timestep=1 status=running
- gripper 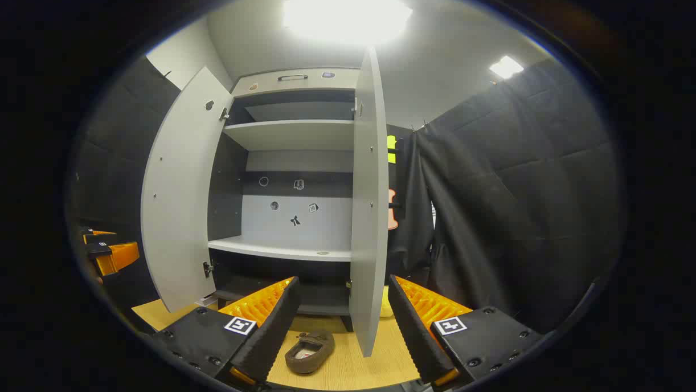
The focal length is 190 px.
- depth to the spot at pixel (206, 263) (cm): 39.9
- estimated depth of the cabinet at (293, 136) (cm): 63.3
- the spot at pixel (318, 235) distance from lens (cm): 72.6
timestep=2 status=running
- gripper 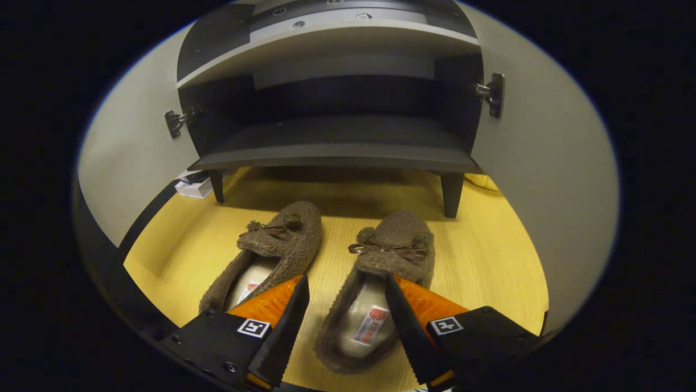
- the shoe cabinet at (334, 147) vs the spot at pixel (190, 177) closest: shoe cabinet at (334, 147)
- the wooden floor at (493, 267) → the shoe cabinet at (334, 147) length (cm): 29.3
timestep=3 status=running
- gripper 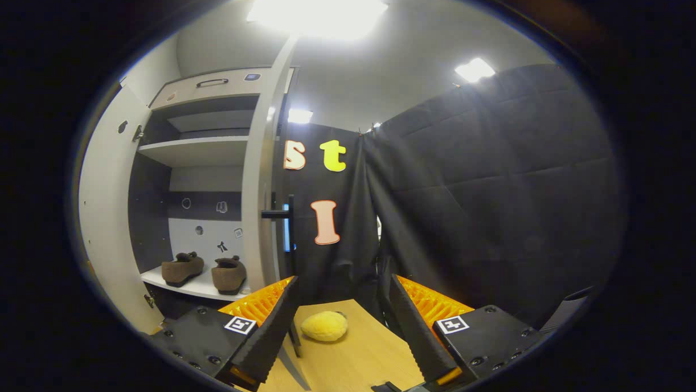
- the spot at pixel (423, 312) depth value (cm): 7.9
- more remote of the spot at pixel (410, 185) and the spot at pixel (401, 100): spot at pixel (401, 100)
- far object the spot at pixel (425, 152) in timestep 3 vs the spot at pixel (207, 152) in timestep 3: spot at pixel (425, 152) in timestep 3
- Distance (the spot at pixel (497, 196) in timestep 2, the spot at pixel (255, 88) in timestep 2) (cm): 69.0
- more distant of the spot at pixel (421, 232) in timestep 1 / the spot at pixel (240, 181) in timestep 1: spot at pixel (421, 232) in timestep 1
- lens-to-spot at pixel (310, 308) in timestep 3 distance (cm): 76.9
